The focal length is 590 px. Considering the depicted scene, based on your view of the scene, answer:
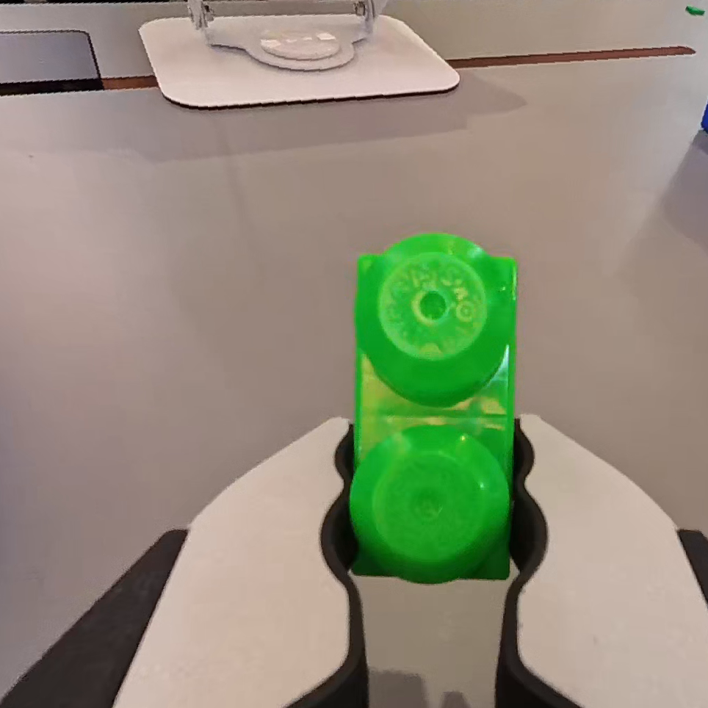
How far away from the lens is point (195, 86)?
485 millimetres

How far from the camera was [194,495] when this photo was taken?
0.22 m

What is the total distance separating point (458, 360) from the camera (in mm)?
96

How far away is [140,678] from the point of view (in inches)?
2.68

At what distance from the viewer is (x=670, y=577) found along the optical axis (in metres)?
0.07

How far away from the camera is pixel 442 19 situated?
0.64 metres

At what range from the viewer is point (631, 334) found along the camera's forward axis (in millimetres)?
291

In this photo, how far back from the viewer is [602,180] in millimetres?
412

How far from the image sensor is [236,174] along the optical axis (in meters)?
0.40
